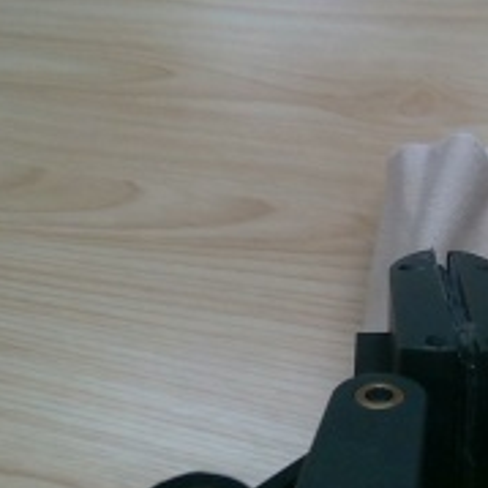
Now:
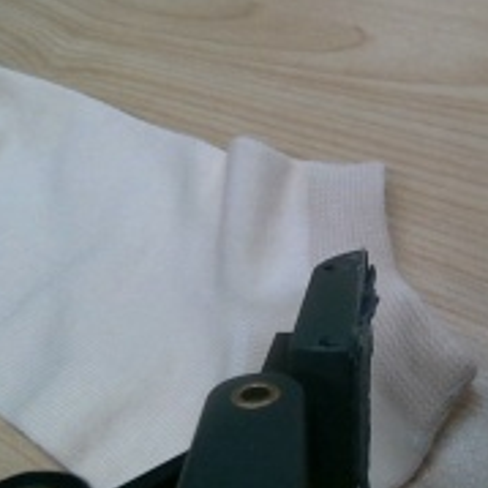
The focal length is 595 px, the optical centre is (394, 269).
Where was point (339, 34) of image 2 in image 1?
[113, 190]
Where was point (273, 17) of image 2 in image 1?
[55, 181]
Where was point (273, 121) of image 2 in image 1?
[56, 280]
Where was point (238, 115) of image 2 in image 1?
[24, 279]
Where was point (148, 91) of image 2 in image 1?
out of view
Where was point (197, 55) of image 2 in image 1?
out of view
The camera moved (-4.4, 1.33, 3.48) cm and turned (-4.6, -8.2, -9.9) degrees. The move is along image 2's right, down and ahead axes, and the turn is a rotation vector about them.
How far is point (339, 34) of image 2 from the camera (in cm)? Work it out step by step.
In image 1: (113, 190)
Lens distortion: small
Without the rotation = (113, 190) rotated by (4.6, 8.2, 9.9) degrees = (228, 108)
Shift in x = 228 − 339 = -111 px
Pixels from centre = 228 − 394 = -166 px
Depth = (focal length × move right − pixels from centre × move ahead) ÷ shift = (595 × (-4.4) − (-166) × 3.48) ÷ (-111) = (-2618 − (-577.68)) ÷ (-111) = -2040.32 ÷ (-111) = 18.4 cm
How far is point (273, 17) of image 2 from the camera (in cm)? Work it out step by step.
In image 1: (55, 181)
Lens distortion: small
Without the rotation = (55, 181) rotated by (4.6, 8.2, 9.9) degrees = (177, 91)
Shift in x = 177 − 273 = -96 px
Pixels from centre = 177 − 394 = -217 px
Depth = (focal length × move right − pixels from centre × move ahead) ÷ shift = (595 × (-4.4) − (-217) × 3.48) ÷ (-96) = (-2618 − (-755.16)) ÷ (-96) = -1862.84 ÷ (-96) = 19.4 cm
